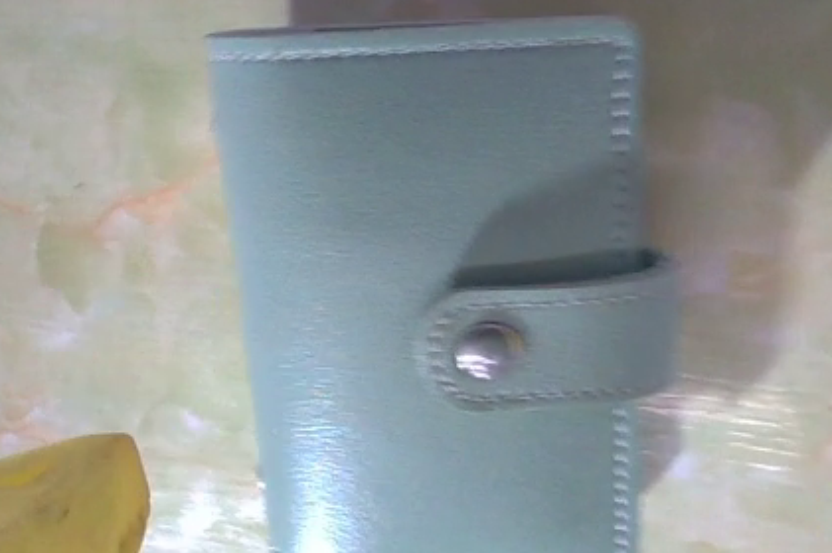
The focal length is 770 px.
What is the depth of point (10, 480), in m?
0.078
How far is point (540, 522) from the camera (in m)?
0.135
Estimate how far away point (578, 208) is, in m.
0.124
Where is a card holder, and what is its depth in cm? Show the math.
Position in the image: (457, 295)
Edge pixels: (244, 318), (678, 290)
Span in the image = √((678 - 244)² + (318 - 290)²) = 435 px
Physical span ≈ 7.5 cm
Depth = focal length × physical span / span in the image = 770 × 7.5 / 435 = 13.3 cm
